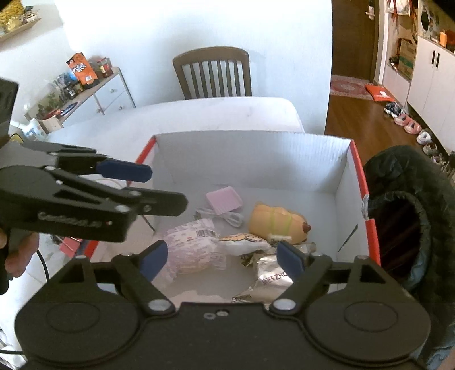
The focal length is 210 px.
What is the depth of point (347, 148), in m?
0.23
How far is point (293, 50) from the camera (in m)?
0.91
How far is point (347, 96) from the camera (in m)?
1.91
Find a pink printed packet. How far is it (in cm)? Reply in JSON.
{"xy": [193, 247], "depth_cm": 24.0}
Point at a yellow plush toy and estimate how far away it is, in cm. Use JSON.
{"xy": [277, 220], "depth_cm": 24.2}
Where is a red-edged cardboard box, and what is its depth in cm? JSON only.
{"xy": [256, 159], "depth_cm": 29.1}
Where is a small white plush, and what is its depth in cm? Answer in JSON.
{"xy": [244, 242], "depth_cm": 23.0}
